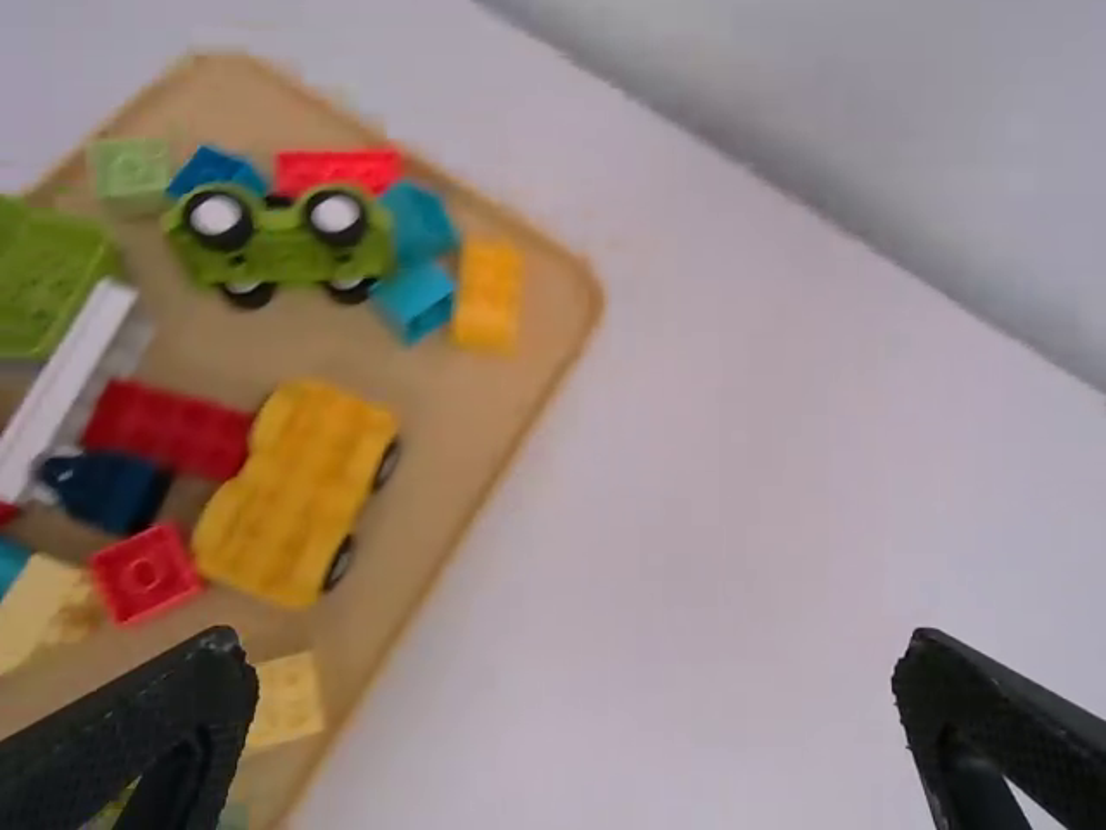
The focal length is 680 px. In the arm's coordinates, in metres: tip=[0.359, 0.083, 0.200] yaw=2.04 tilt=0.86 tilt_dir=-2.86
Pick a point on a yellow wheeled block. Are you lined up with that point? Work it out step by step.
Yellow wheeled block: at (294, 493)
Going straight down, the gripper lands at: (466, 684)
Error right in the picture ~ -0.079 m
Error up in the picture ~ 0.077 m
Picture right, in the arm's axes = (cos(yaw), sin(yaw)) = (cos(2.04), sin(2.04)) = (-0.452, 0.892)
Picture up, in the arm's axes = (-sin(yaw), cos(yaw)) = (-0.892, -0.452)
Move = error right * picture right + error up * picture up = -0.079 * (-0.452, 0.892) + 0.077 * (-0.892, -0.452) = (-0.033, -0.105) m
Goal = tip + move = (0.359, 0.083) + (-0.033, -0.105) = (0.326, -0.022) m
Length of the move = sqrt((-0.033)**2 + (-0.105)**2) = 0.110 m
Lined up (within 0.02 m)? 0.110 >= 0.02, so no
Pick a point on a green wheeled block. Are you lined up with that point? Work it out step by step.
Green wheeled block: at (277, 246)
Going straight down, the gripper lands at: (466, 684)
Error right in the picture ~ -0.096 m
Error up in the picture ~ 0.181 m
Picture right, in the arm's axes = (cos(yaw), sin(yaw)) = (cos(2.04), sin(2.04)) = (-0.452, 0.892)
Picture up, in the arm's axes = (-sin(yaw), cos(yaw)) = (-0.892, -0.452)
Move = error right * picture right + error up * picture up = -0.096 * (-0.452, 0.892) + 0.181 * (-0.892, -0.452) = (-0.118, -0.167) m
Goal = tip + move = (0.359, 0.083) + (-0.118, -0.167) = (0.241, -0.084) m
Length of the move = sqrt((-0.118)**2 + (-0.167)**2) = 0.204 m
Lined up (within 0.02 m)? 0.204 >= 0.02, so no
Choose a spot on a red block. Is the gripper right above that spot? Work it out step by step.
Red block: at (168, 427)
Going straight down, the gripper lands at: (466, 684)
Error right in the picture ~ -0.134 m
Error up in the picture ~ 0.103 m
Picture right, in the arm's axes = (cos(yaw), sin(yaw)) = (cos(2.04), sin(2.04)) = (-0.452, 0.892)
Picture up, in the arm's axes = (-sin(yaw), cos(yaw)) = (-0.892, -0.452)
Move = error right * picture right + error up * picture up = -0.134 * (-0.452, 0.892) + 0.103 * (-0.892, -0.452) = (-0.031, -0.166) m
Goal = tip + move = (0.359, 0.083) + (-0.031, -0.166) = (0.328, -0.083) m
Length of the move = sqrt((-0.031)**2 + (-0.166)**2) = 0.169 m
Lined up (within 0.02 m)? 0.169 >= 0.02, so no
